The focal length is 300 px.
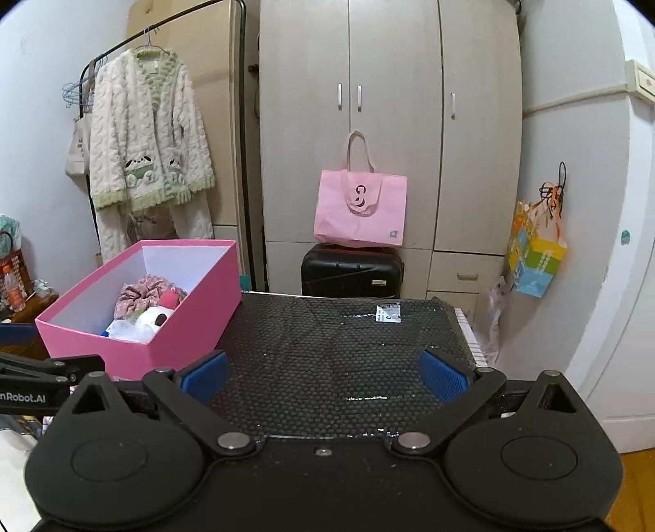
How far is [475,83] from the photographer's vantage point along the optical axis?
33.99 inches

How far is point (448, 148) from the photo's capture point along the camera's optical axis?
3.286ft

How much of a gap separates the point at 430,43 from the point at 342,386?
1.19m

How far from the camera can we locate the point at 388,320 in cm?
47.5

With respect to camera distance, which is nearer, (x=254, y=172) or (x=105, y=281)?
(x=105, y=281)

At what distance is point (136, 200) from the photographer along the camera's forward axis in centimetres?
91.2

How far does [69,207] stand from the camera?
3.662 feet

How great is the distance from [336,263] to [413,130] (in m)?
0.58

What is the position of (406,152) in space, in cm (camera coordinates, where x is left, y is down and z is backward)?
(-31.2, -48.9, -103.5)

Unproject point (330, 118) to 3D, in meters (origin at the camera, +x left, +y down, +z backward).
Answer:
(-0.028, -0.615, -1.017)

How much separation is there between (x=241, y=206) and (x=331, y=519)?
1432mm

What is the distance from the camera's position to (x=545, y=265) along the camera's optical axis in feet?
2.35

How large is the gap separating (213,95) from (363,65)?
665mm

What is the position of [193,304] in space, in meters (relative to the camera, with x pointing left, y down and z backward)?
(0.151, 0.024, -0.337)

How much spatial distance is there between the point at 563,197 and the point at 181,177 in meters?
1.39

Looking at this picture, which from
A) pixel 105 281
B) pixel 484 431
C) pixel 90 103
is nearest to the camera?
pixel 484 431

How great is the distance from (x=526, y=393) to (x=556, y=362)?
2.926ft

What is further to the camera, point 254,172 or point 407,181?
point 254,172

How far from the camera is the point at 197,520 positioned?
34 millimetres

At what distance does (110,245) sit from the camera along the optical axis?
0.91 metres

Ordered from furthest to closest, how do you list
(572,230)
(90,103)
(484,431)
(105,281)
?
1. (90,103)
2. (572,230)
3. (105,281)
4. (484,431)

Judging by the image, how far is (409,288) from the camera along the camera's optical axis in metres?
1.27

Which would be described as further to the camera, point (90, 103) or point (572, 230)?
point (90, 103)
